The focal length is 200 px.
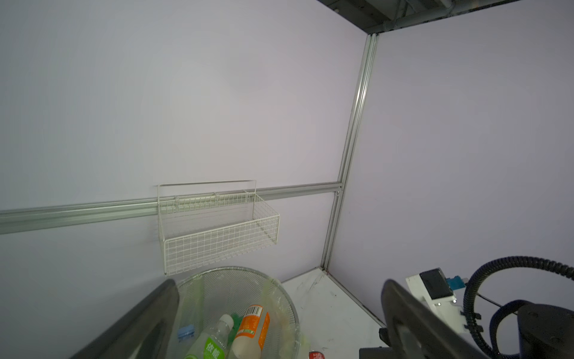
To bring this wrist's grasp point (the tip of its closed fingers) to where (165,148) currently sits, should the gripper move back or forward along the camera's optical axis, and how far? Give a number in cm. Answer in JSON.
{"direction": "forward", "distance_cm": 38.3}

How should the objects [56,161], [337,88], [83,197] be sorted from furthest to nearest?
[337,88]
[83,197]
[56,161]

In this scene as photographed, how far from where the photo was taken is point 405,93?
2.233 ft

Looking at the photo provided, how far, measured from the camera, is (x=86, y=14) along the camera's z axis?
0.353m

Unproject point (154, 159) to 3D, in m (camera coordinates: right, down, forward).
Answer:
(-0.298, -0.038, 0.471)

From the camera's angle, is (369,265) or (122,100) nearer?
(122,100)

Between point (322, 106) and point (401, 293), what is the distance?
0.697 metres

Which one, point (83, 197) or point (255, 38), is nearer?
point (83, 197)

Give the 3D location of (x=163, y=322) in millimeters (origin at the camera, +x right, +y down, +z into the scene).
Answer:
(-48, 56, 82)

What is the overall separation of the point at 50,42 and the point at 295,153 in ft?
1.926

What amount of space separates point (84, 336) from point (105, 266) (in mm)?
181

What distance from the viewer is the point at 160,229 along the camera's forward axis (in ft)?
1.515

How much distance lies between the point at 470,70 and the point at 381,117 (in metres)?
0.257

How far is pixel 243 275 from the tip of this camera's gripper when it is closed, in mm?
428

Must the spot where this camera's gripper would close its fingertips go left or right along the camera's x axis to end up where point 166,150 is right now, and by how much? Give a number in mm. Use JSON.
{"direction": "left", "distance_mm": 276}

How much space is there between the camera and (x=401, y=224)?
2.342ft

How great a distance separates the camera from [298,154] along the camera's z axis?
2.354 feet

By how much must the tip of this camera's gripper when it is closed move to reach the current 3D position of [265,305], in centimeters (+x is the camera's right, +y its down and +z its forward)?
(-4.0, 22.1, 36.2)

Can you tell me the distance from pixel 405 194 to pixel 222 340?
0.667m

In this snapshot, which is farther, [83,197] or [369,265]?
[369,265]

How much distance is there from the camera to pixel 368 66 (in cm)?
76.5

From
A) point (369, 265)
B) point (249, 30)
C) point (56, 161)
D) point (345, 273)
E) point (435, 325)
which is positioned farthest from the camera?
point (345, 273)

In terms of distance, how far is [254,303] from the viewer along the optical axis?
473 mm

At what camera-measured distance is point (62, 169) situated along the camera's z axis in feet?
1.280

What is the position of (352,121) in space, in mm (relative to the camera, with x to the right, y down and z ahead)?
(283, -209, 822)

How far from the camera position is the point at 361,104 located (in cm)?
80.1

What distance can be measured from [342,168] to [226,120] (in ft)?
1.772
